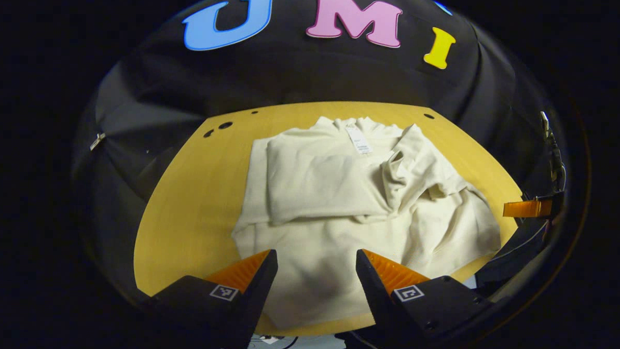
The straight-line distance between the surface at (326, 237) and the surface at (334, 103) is 0.62 meters.
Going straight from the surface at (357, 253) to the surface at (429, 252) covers 0.14 meters.
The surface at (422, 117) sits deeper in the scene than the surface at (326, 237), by 0.34 meters.
